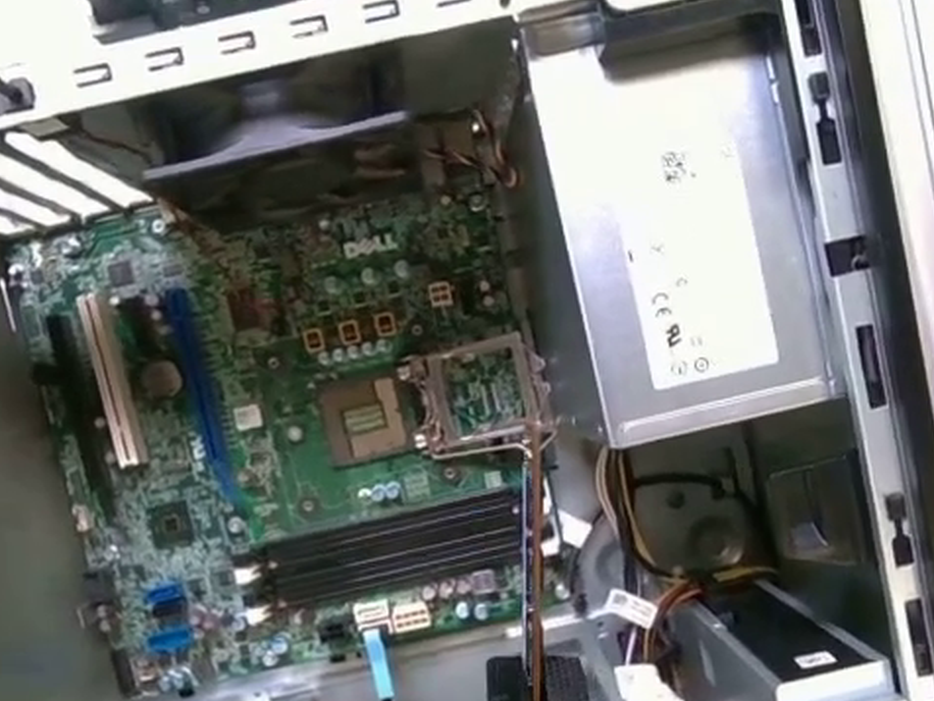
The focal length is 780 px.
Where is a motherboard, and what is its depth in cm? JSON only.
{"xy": [293, 405], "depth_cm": 39.5}
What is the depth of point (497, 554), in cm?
39.8
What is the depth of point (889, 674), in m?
0.26
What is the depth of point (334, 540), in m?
0.40
